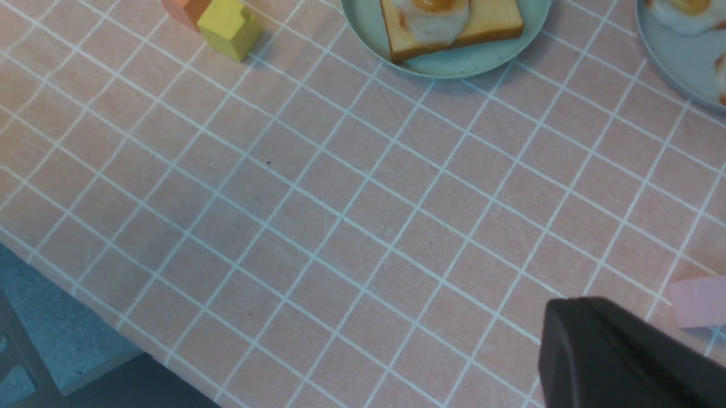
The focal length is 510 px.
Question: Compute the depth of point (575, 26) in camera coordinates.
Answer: I'd estimate 18.1 in.

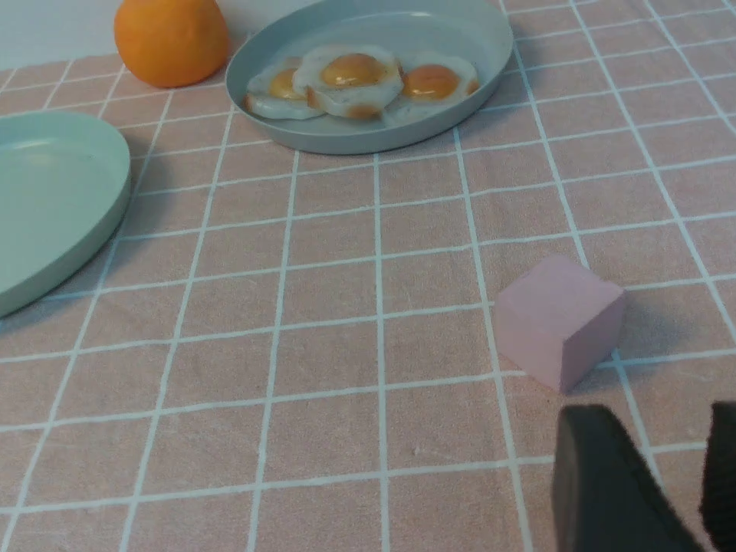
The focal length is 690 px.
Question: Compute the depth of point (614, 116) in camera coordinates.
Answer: I'd estimate 15.4 in.

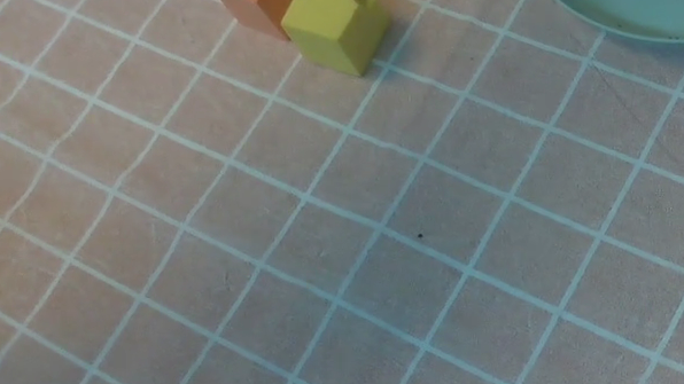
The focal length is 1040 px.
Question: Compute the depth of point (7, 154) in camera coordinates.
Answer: I'd estimate 23.7 in.

